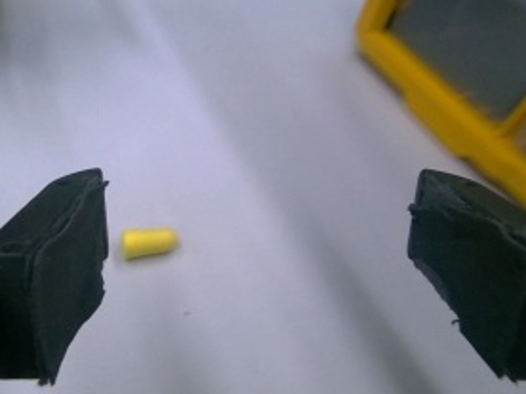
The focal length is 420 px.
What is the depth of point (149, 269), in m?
0.183
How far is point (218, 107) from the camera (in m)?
0.264
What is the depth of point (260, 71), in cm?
29.8
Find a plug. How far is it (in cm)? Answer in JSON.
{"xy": [149, 244], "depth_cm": 17.9}
